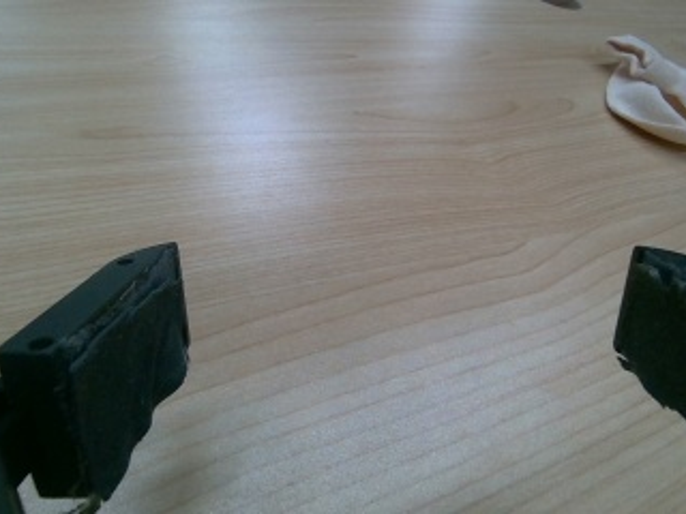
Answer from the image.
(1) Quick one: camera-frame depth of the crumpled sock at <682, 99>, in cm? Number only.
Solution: 26.7
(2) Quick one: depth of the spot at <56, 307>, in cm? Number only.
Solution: 6.8
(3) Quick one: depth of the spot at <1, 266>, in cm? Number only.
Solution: 13.6
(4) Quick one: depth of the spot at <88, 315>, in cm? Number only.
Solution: 6.5
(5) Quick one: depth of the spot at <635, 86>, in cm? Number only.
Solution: 26.8
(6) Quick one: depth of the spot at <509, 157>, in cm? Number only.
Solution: 21.9
